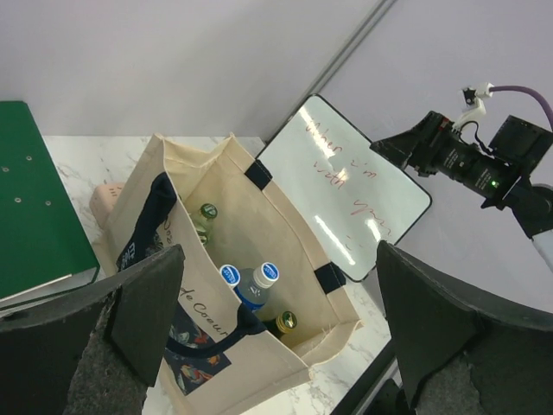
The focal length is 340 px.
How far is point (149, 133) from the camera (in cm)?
77.9
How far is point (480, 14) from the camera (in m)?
0.74
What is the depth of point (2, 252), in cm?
41.9
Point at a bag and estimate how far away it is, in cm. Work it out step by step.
Position in the image: (223, 365)
Edge pixels: (155, 135), (282, 390)
Span in the image = sqrt((282 - 155)^2 + (390 - 135)^2) = 285 px
Physical span: about 33.0 cm
Distance = focal length * physical span / span in the image = 340 * 33.0 / 285 = 39.4 cm
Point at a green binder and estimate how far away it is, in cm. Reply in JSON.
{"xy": [47, 254], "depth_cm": 44.2}
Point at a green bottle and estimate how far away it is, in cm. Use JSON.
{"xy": [202, 220], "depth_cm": 51.8}
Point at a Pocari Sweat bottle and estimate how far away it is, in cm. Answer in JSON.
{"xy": [256, 281], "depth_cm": 46.4}
